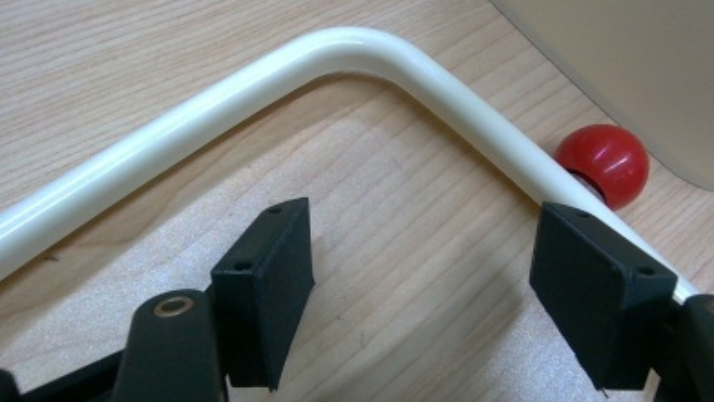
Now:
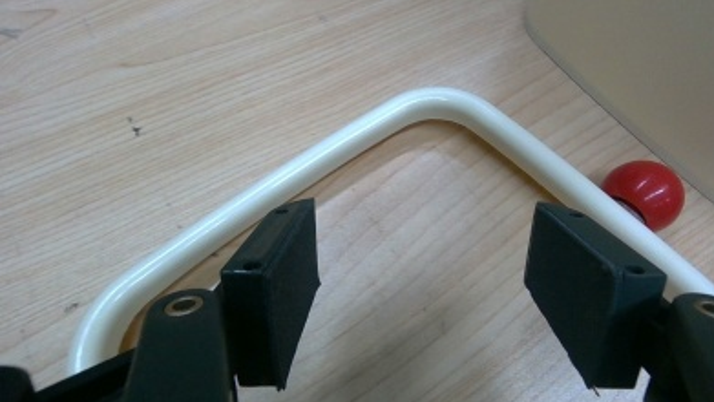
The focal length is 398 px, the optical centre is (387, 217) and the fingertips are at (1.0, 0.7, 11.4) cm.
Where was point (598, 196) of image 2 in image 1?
[549, 169]
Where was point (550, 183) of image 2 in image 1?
[493, 153]
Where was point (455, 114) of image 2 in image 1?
[379, 64]
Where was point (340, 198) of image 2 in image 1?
[233, 177]
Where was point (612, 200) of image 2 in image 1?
[567, 173]
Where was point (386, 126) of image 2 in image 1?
[288, 78]
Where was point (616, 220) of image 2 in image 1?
[571, 198]
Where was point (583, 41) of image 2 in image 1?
out of view
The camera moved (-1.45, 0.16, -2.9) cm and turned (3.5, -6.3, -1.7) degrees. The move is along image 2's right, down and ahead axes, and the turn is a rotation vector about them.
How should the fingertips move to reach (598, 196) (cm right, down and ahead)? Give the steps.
In image 1: (549, 169)
Lens distortion: small
Without the rotation = (549, 169) rotated by (-3.5, 6.3, 1.7) degrees = (603, 197)
Parallax in x = 603 − 598 = 5 px, too small to triangulate
Depth ≈ 12.7 cm
Right of the camera = (x − centre x) × depth ÷ focal length = (598 − 387) × 12.7 ÷ 398 = 6.7 cm
Down from the camera = (y − centre y) × depth ÷ focal length = (196 − 217) × 12.7 ÷ 398 = -0.7 cm
From the fingertips = (right, down, depth) − fingertips = (6.7, -0.7, 12.7) − (1.0, 0.7, 11.4) = (5.7, -1.4, 1.3) cm
Is that point where the fingertips would close? no
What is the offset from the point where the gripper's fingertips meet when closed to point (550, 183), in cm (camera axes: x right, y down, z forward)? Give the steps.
In image 1: (493, 153)
Lens distortion: small
Without the rotation = (493, 153) rotated by (-3.5, 6.3, 1.7) degrees = (542, 180)
Parallax in x = 542 − 550 = -8 px, too small to triangulate
Depth ≈ 13.6 cm
Right of the camera = (x − centre x) × depth ÷ focal length = (550 − 387) × 13.6 ÷ 398 = 5.6 cm
Down from the camera = (y − centre y) × depth ÷ focal length = (183 − 217) × 13.6 ÷ 398 = -1.2 cm
From the fingertips = (right, down, depth) − fingertips = (5.6, -1.2, 13.6) − (1.0, 0.7, 11.4) = (4.6, -1.9, 2.2) cm
Is that point where the fingertips would close? no
